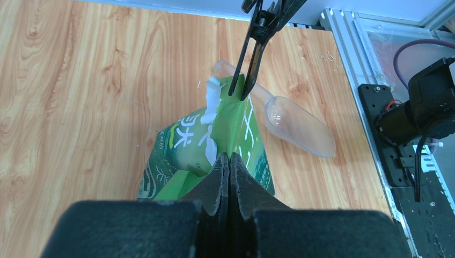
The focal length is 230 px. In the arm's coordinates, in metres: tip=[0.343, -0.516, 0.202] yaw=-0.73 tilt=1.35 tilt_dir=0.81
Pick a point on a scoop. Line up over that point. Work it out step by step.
Scoop: pixel (293, 124)
Going straight down, the gripper lands at: (208, 203)
Error right in the picture ≈ 0.133 m
Error up in the picture ≈ 0.129 m
Picture right, in the arm's axes = (cos(yaw), sin(yaw)) = (cos(-0.73), sin(-0.73)) = (0.745, -0.667)
Picture up, in the arm's axes = (-sin(yaw), cos(yaw)) = (0.667, 0.745)
Move = error right · picture right + error up · picture up = 0.133 · (0.745, -0.667) + 0.129 · (0.667, 0.745) = (0.185, 0.007) m
Goal = tip + move = (0.343, -0.516) + (0.185, 0.007) = (0.528, -0.509) m
Distance to move = √(0.185² + 0.007²) = 0.185 m
Lined up already (within 0.02 m)? 0.185 ≥ 0.02, so no
